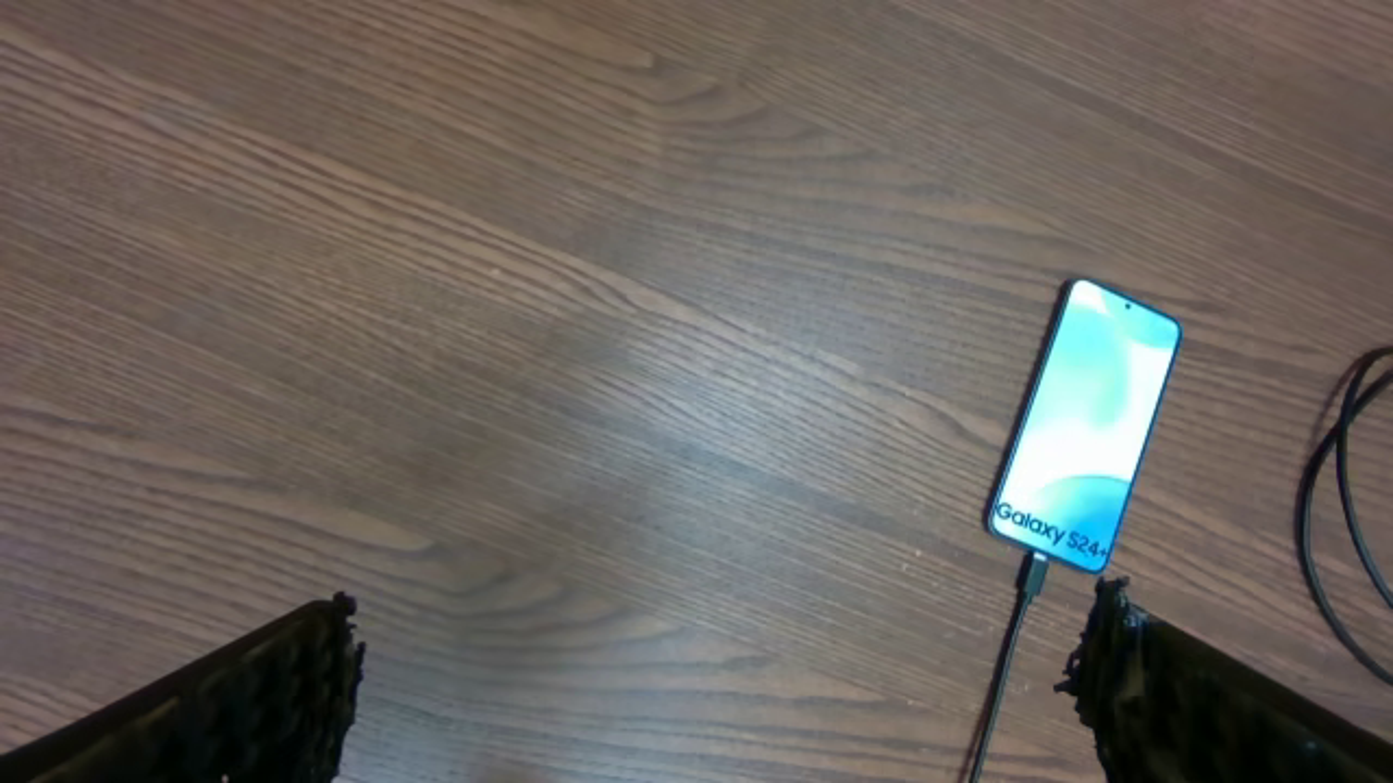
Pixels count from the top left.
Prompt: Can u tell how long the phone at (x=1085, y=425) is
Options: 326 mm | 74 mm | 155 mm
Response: 155 mm

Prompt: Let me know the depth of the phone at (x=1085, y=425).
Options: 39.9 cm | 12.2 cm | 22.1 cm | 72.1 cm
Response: 39.9 cm

